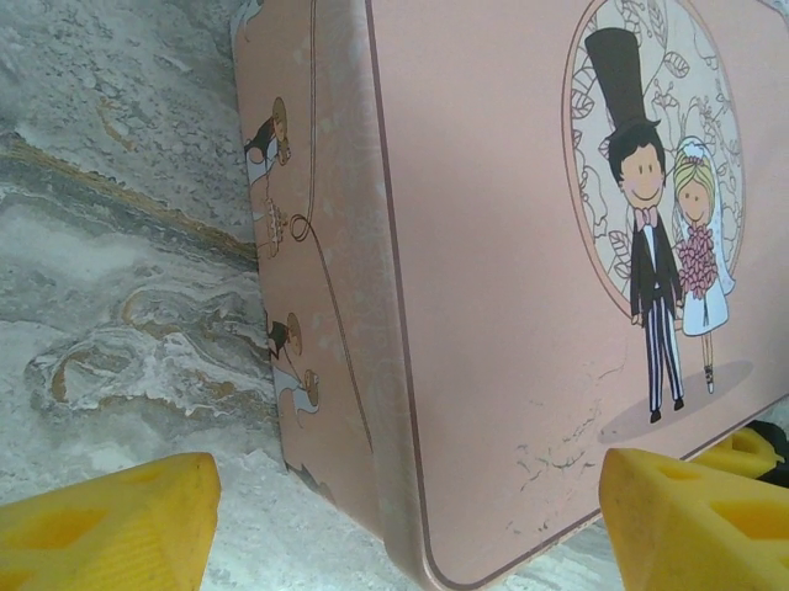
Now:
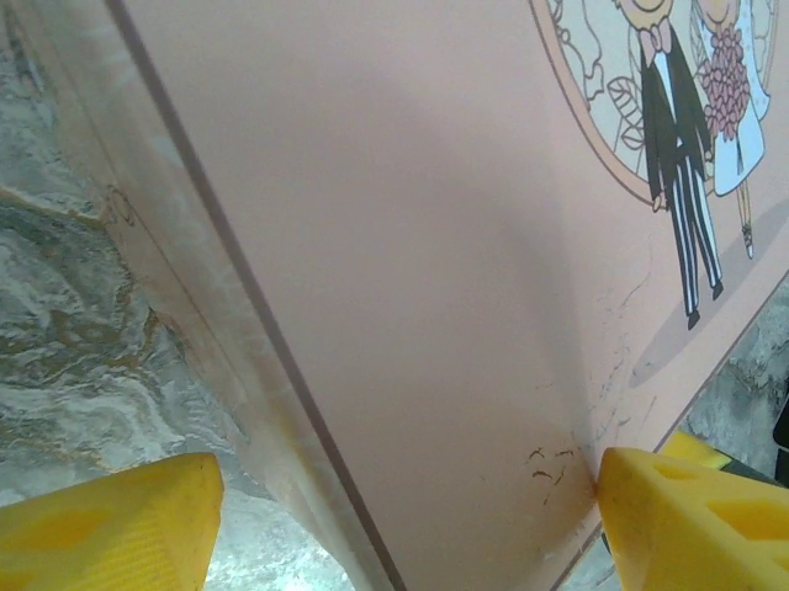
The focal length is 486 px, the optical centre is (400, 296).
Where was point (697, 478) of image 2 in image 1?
on the gripper
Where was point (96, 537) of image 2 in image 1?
on the gripper
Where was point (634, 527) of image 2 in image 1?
on the gripper
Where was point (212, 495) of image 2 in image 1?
on the gripper
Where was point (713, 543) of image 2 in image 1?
on the gripper
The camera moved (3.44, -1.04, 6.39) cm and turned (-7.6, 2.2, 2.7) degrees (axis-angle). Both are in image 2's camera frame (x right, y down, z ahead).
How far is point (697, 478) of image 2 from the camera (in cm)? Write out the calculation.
In image 1: it moves with the camera, so can't triangulate
Depth by eye ~ 7.4 cm
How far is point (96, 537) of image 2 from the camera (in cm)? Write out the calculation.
In image 1: it moves with the camera, so can't triangulate
Depth by eye ~ 6.2 cm
